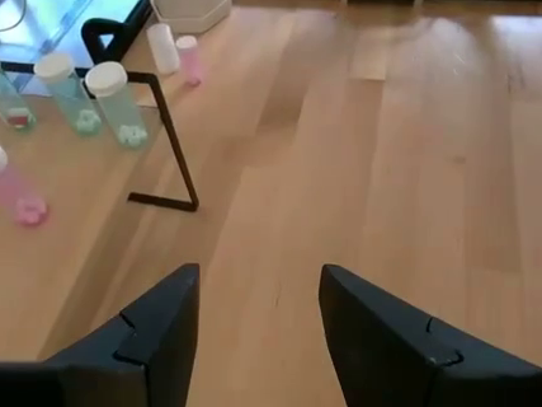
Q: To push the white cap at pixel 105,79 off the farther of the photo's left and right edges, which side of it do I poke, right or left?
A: Left.
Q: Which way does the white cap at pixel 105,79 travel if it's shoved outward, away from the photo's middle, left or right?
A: Left.
